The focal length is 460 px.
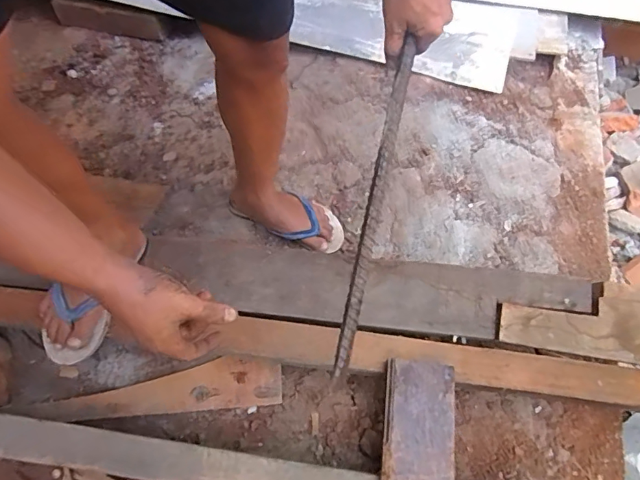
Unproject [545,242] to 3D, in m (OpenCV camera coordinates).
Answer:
(0.512, 0.007, 1.009)

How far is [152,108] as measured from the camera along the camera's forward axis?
1.324 m

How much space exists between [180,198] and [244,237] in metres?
0.212

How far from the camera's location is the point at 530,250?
1.004m

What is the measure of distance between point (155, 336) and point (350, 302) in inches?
8.13

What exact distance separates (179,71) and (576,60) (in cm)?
118.2

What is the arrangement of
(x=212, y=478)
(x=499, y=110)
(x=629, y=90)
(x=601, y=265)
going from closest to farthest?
(x=212, y=478) → (x=601, y=265) → (x=499, y=110) → (x=629, y=90)

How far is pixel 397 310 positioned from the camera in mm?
778

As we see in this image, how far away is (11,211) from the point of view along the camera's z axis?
0.375 metres

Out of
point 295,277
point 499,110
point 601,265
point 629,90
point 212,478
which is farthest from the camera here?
point 629,90

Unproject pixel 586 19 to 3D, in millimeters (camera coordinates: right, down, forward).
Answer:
(807, -667, 1334)

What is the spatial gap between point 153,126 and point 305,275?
2.362ft

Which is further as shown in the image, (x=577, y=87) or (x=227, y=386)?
(x=577, y=87)

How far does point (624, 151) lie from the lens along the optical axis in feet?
4.510

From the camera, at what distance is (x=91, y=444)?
2.414 feet

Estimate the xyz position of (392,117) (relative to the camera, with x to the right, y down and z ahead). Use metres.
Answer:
(0.087, -0.145, 0.543)

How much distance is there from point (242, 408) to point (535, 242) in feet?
2.348

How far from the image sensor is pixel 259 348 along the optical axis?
0.766 m

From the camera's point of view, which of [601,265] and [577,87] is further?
[577,87]

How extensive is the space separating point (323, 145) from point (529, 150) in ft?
1.717

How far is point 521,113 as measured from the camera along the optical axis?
120.8 centimetres

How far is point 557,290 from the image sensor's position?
0.742 meters

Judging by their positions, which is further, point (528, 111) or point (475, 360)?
point (528, 111)
